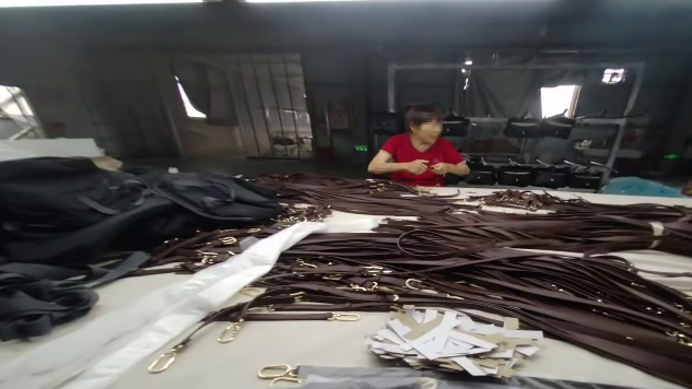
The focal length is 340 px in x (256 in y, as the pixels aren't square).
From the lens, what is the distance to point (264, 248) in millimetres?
868

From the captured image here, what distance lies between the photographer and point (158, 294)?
70.5 cm

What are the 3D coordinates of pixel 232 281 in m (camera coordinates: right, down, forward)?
(-0.228, 0.242, 0.730)

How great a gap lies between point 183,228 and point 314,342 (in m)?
0.706

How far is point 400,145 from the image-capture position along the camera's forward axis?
2089mm

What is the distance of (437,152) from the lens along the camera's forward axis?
210.0cm

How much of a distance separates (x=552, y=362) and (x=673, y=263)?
2.061 ft

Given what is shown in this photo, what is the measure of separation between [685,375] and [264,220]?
107.6 centimetres

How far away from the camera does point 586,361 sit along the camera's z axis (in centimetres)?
37.4

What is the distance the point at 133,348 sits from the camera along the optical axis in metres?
0.547

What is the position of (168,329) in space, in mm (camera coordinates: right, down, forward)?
(-296, 307, 601)

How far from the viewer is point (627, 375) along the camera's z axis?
335 millimetres

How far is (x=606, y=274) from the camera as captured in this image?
1.851ft

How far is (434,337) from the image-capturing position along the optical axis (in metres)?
0.460

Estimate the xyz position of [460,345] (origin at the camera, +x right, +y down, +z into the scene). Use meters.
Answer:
(0.165, 0.294, 0.430)
